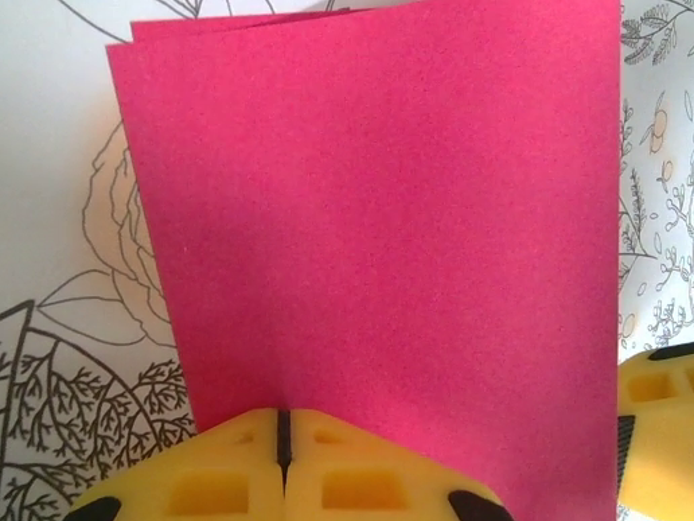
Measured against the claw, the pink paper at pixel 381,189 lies right.
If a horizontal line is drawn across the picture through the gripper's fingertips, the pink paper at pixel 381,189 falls above it.
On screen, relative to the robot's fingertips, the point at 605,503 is lower.
